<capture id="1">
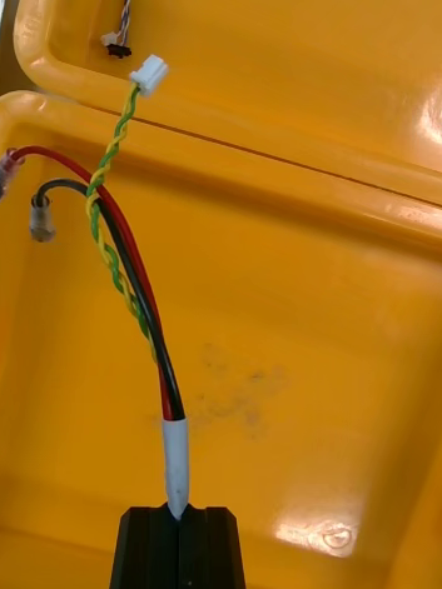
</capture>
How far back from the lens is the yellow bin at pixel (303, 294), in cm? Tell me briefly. That's 32.2 centimetres.
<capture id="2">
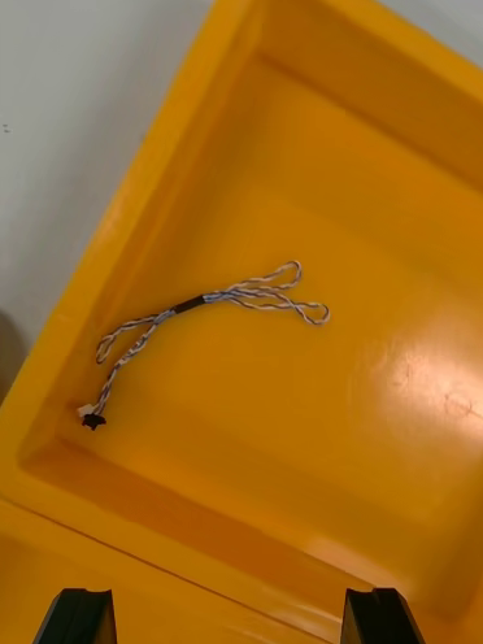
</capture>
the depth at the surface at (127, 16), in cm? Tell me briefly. Estimated at 31.6 centimetres.
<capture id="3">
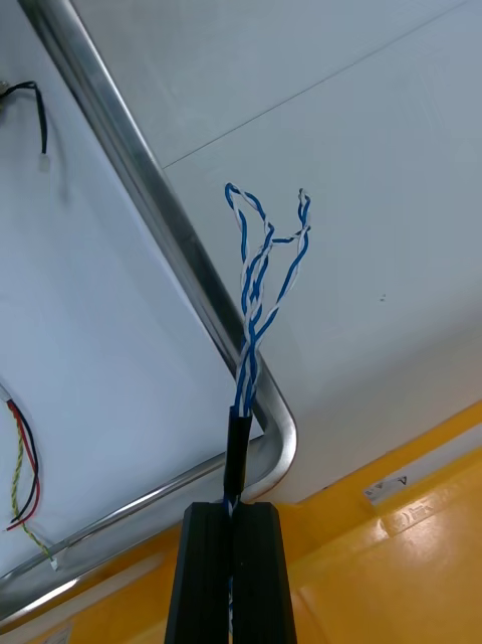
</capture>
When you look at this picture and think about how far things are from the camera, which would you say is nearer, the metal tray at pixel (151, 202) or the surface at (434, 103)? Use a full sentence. The metal tray at pixel (151, 202) is closer to the camera.
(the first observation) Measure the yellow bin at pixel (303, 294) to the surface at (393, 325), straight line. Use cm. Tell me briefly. 6.4 centimetres or so.
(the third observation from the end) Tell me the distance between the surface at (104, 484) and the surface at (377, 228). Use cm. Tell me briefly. Straight line: 24.9 centimetres.
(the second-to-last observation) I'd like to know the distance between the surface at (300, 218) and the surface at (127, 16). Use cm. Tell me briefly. I get 16.0 centimetres.
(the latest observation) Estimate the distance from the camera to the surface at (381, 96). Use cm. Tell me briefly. About 24.6 centimetres from the camera.
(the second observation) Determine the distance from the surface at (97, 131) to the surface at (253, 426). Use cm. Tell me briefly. About 20.4 centimetres apart.
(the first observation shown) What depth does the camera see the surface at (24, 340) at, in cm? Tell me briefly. The camera is 31.2 centimetres from the surface at (24, 340).
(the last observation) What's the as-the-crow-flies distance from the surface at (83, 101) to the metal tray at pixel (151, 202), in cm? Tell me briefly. Straight line: 7.6 centimetres.
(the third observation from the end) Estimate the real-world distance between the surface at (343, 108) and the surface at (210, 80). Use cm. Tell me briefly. Best guess: 8.1 centimetres.
